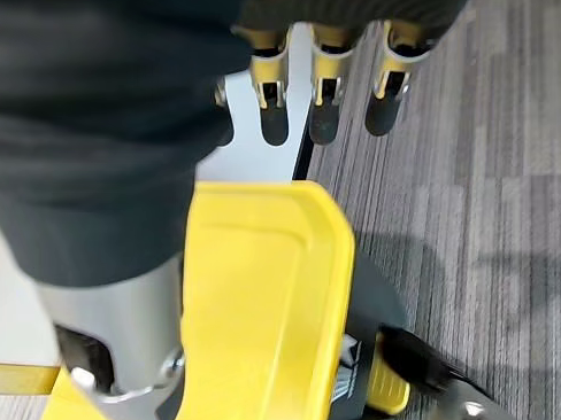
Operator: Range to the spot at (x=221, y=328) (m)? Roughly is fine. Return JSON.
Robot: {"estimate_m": 0.32}
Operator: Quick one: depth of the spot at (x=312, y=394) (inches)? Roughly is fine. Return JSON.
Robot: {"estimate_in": 10}
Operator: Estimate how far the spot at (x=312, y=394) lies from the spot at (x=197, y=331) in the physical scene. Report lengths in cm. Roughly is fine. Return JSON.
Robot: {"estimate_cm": 12}
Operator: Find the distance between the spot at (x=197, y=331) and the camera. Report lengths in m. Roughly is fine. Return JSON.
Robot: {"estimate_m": 0.33}
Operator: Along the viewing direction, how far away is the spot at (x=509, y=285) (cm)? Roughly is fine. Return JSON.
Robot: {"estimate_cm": 58}
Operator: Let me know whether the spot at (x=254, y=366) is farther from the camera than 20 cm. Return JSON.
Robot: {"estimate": true}
